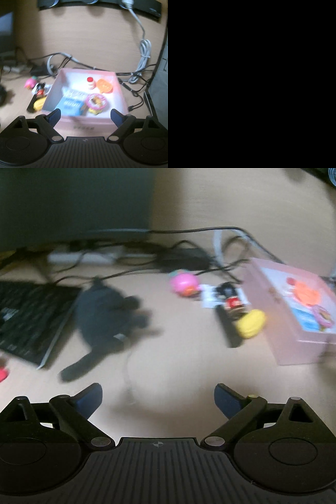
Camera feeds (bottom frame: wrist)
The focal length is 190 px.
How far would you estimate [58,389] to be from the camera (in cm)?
19.2

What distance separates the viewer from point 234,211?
336 mm

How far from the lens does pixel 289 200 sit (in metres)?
0.282

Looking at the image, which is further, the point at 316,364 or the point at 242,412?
the point at 316,364

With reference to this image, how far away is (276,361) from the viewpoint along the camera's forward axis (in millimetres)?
245

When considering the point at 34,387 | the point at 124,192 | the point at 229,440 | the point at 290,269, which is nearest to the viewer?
the point at 229,440

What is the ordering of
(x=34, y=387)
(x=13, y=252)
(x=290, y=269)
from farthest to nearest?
(x=13, y=252) → (x=290, y=269) → (x=34, y=387)

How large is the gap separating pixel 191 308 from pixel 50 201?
1.031ft

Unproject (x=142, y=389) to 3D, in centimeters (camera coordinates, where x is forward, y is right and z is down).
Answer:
(20.5, -2.8, 5.8)

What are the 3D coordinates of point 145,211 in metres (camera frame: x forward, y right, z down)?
(0.245, -0.031, -0.188)

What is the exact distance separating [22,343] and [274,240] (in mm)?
521

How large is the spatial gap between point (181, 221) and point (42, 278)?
0.329 metres

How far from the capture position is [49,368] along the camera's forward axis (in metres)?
0.208

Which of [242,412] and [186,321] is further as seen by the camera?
[186,321]

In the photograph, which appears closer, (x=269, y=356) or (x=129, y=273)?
(x=269, y=356)

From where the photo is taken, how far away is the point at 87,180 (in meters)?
0.206

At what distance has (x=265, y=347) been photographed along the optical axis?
0.261 metres

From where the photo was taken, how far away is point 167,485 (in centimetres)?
4.2

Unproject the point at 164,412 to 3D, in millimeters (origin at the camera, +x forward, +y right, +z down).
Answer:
(189, -2, 79)

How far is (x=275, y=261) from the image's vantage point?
14.70 inches

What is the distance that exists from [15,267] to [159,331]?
0.436 m

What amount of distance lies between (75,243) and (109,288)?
0.275 m

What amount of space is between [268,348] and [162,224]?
0.335 m
